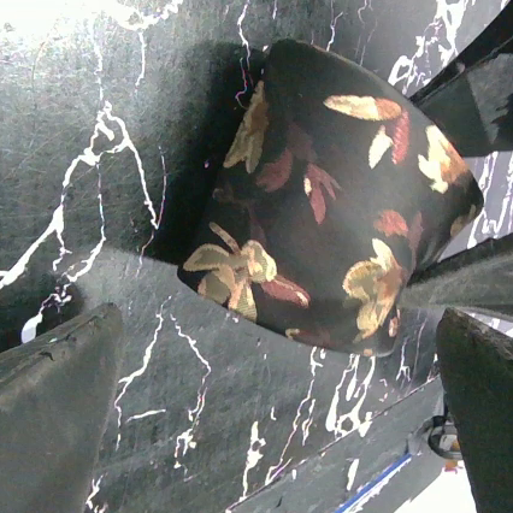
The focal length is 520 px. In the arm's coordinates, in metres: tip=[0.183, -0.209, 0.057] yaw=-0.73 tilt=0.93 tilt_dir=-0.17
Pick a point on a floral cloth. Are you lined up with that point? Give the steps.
Floral cloth: at (347, 196)
Spot straight below the gripper: (272, 314)
Error right in the image ≈ 0.021 m
Error up in the image ≈ 0.032 m
Image right, in the arm's axes = (cos(yaw), sin(yaw)) = (cos(-0.73), sin(-0.73)) = (0.745, -0.667)
Image up, in the arm's axes = (-sin(yaw), cos(yaw)) = (0.667, 0.745)
Move = error right × image right + error up × image up = 0.021 × (0.745, -0.667) + 0.032 × (0.667, 0.745) = (0.037, 0.010) m
New position = tip + move = (0.183, -0.209) + (0.037, 0.010) = (0.220, -0.199) m
Distance to move = √(0.037² + 0.010²) = 0.038 m
Lined up (within 0.02 m)? 0.038 ≥ 0.02, so no
